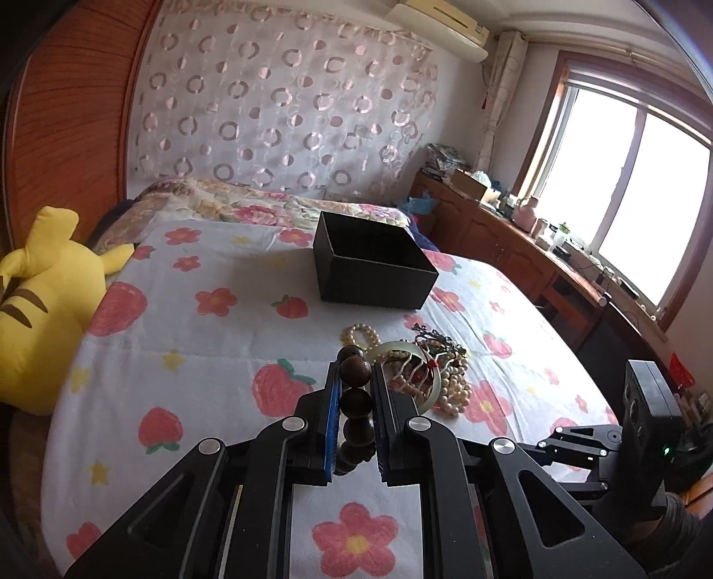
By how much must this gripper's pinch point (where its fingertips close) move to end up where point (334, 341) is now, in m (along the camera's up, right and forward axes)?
(-0.001, -0.019, 0.123)

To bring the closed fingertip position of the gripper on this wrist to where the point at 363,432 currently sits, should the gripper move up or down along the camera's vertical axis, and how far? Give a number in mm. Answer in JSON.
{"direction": "down", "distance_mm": 20}

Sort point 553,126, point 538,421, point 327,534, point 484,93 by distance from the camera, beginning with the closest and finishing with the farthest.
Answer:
point 327,534 → point 538,421 → point 553,126 → point 484,93

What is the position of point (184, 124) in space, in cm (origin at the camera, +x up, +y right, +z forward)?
(125.5, -120.1, 133.3)

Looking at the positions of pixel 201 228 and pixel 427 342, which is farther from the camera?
pixel 201 228

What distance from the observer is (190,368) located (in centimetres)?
18.0

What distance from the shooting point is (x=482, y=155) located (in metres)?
1.823

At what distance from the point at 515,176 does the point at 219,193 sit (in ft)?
6.663

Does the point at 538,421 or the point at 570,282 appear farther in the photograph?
the point at 570,282

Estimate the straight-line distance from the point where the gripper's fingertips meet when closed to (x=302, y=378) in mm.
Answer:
94

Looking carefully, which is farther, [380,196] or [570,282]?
[380,196]

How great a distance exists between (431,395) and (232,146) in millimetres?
2059

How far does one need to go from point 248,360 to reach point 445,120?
249.7 centimetres

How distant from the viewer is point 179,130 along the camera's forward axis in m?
1.348

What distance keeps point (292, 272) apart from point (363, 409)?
0.242 metres

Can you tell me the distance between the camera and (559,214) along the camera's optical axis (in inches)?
59.04

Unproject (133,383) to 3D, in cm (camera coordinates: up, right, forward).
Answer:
(-6.0, -16.6, 14.8)

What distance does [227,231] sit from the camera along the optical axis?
0.356m

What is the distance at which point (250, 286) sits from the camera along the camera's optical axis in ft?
0.917

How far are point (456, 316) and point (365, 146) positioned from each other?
198.1cm

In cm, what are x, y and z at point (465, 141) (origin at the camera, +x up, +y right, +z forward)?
(145.7, 98.4, 202.2)

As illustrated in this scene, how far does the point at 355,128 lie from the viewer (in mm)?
1781

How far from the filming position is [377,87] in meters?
1.579

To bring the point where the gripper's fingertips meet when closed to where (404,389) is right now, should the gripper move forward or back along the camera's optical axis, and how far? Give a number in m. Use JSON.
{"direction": "forward", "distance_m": 0.091}

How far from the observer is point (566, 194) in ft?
4.679

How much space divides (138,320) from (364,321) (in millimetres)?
229

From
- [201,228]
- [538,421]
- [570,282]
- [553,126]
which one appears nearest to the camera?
[538,421]
